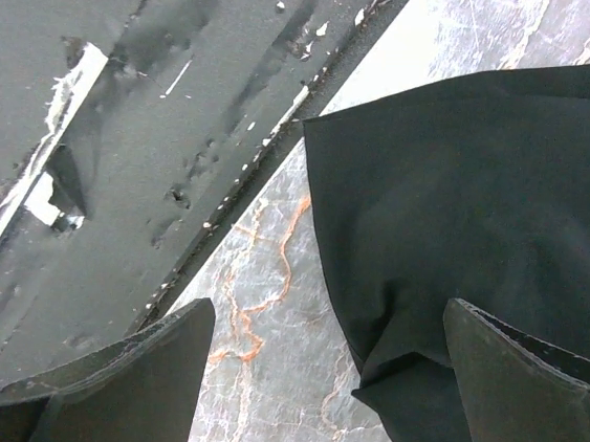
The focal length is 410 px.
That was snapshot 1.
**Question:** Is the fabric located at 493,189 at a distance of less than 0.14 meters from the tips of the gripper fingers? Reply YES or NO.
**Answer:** YES

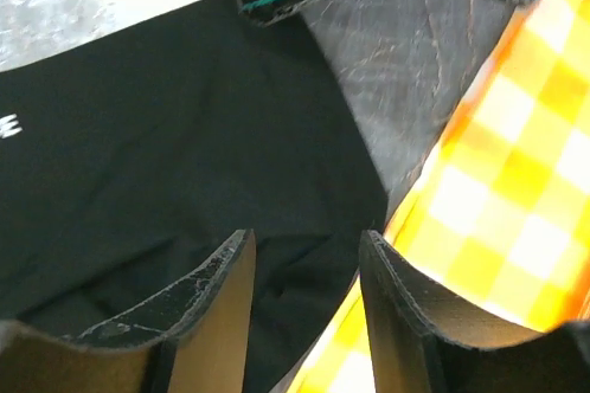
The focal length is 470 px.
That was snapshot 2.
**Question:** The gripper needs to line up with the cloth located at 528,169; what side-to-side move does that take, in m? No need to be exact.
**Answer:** right: 0.11 meters

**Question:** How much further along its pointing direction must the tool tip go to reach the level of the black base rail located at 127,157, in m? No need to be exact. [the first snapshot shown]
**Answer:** 0.05 meters

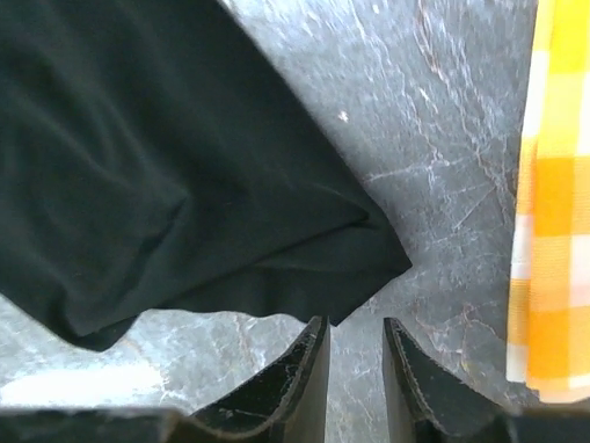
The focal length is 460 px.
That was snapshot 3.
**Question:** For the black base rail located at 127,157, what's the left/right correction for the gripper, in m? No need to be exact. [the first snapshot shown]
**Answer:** left: 0.07 meters

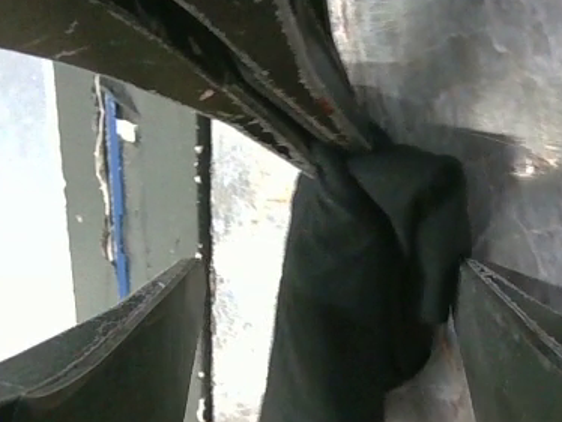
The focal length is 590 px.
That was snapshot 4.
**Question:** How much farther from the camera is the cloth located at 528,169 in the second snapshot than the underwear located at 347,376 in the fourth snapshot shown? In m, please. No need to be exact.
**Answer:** 0.08 meters

